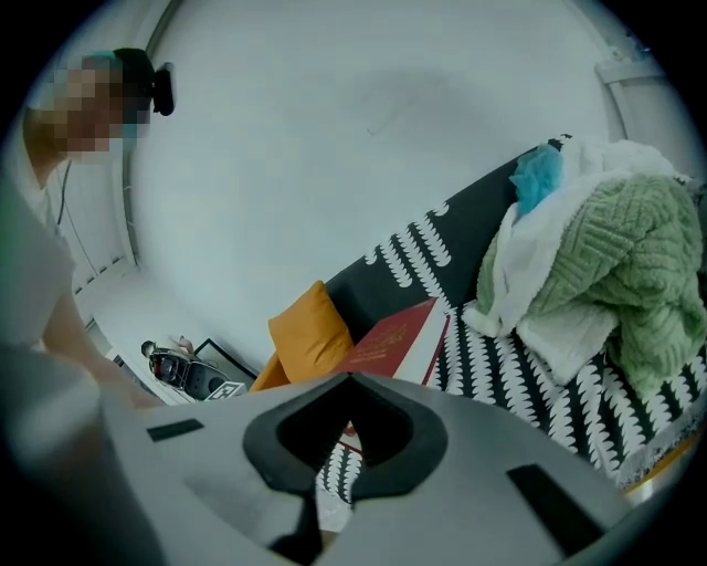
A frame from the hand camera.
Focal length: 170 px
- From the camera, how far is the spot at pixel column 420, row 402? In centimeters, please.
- The spot at pixel column 420, row 402 sits about 6.4 cm away.
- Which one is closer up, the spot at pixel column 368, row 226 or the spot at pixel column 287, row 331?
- It's the spot at pixel column 368, row 226.
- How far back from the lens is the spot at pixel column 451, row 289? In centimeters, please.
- It's about 45.3 cm away.
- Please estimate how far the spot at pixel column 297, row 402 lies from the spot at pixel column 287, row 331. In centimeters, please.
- Looks like 63.4 cm.
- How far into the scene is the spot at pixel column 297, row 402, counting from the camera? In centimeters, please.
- Approximately 6.6 cm.
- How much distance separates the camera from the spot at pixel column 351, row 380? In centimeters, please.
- Close to 9.6 cm.
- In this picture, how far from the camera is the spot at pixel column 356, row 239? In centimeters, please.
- Depth: 52.6 cm.
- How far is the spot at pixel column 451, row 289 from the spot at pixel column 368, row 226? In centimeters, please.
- 31.3 cm
